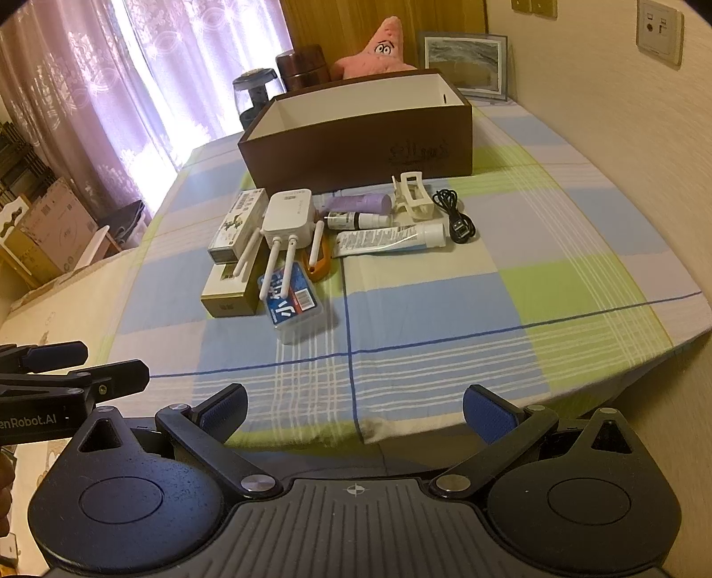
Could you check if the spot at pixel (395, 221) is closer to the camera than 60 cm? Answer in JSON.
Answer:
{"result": true}
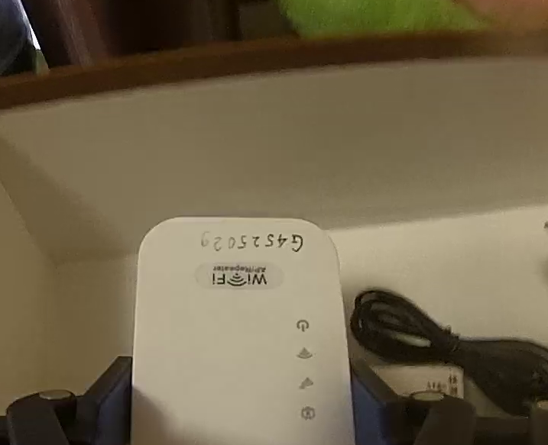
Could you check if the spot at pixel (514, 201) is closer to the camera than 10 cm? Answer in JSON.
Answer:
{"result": false}
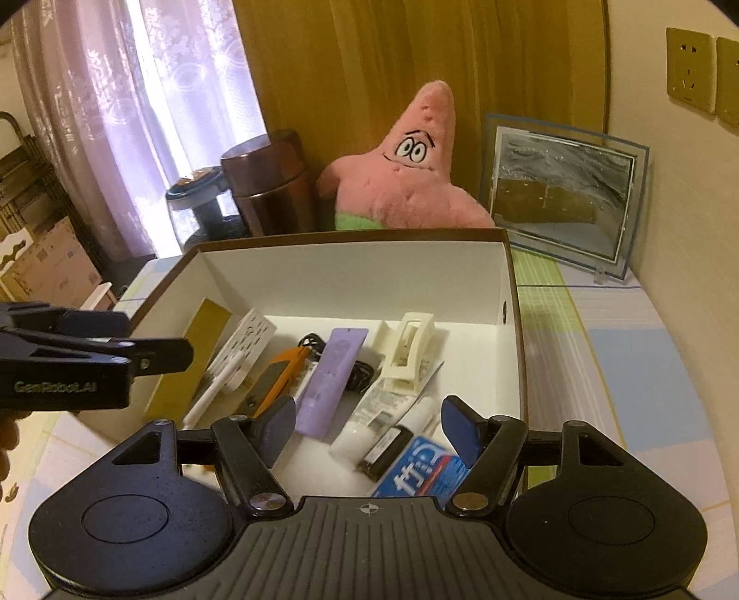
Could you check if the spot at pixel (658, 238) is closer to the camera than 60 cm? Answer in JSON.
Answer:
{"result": true}
